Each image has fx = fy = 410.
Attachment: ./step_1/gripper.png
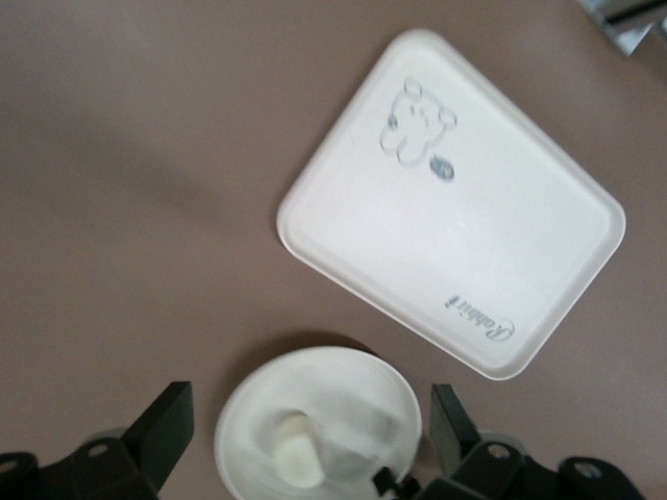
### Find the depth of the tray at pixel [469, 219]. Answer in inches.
15

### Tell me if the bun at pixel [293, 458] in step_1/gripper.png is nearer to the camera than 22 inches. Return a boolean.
True

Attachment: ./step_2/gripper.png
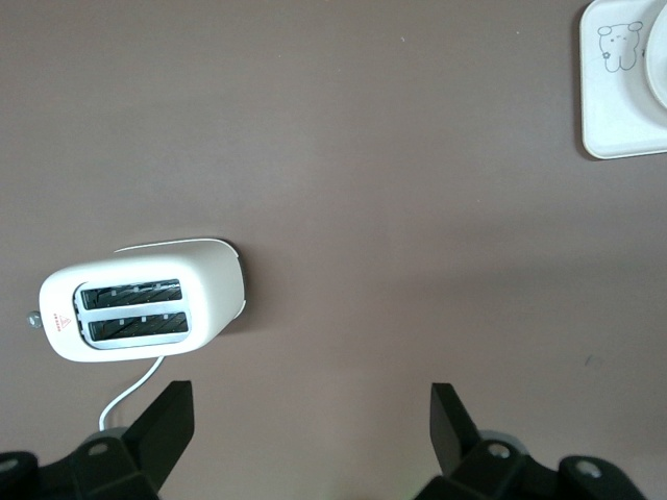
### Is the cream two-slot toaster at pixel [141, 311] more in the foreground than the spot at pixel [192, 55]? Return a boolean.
True

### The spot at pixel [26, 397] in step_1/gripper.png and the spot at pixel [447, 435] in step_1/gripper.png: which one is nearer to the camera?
spot at pixel [447, 435] in step_1/gripper.png

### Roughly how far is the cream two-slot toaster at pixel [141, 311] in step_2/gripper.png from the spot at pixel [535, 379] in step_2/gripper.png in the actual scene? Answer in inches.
24

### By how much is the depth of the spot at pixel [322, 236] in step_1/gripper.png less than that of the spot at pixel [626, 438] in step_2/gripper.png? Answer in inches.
12

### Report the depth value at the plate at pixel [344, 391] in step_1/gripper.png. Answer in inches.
15

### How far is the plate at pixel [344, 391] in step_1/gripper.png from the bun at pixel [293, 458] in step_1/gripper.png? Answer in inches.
3

